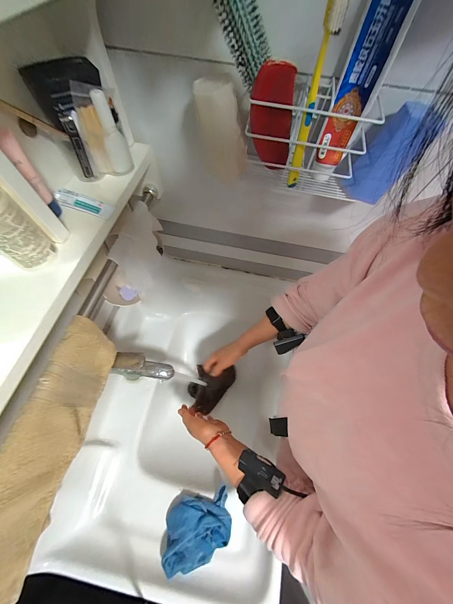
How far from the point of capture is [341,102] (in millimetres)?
283

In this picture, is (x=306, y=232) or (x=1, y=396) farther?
(x=306, y=232)

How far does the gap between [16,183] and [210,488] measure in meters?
0.629

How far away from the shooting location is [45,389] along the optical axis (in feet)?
0.886

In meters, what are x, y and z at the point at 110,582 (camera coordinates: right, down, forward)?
(-0.207, 0.500, 0.385)

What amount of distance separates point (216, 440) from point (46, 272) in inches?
15.25

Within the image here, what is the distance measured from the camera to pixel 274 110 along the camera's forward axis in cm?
26.1

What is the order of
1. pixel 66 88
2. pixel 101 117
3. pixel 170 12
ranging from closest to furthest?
pixel 170 12, pixel 66 88, pixel 101 117

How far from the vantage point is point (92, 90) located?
10.28 inches

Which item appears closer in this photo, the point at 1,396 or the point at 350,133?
the point at 1,396

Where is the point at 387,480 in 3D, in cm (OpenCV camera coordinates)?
(14.3, 16.0, 19.3)

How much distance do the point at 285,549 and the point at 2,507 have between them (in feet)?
1.124

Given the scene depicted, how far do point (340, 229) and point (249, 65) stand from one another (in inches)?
13.56

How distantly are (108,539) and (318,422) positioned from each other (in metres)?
0.488

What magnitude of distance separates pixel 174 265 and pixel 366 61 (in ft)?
1.827

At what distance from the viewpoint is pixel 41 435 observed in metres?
0.268

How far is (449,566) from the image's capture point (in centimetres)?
13.9

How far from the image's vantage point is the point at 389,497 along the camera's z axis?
0.612 ft

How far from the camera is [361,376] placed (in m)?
0.247

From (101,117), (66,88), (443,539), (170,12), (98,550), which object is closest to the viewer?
(443,539)

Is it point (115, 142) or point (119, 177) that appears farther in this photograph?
point (119, 177)

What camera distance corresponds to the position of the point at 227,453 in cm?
39.1

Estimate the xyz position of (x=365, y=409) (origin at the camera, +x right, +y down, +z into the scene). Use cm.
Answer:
(15.0, 11.5, 23.3)
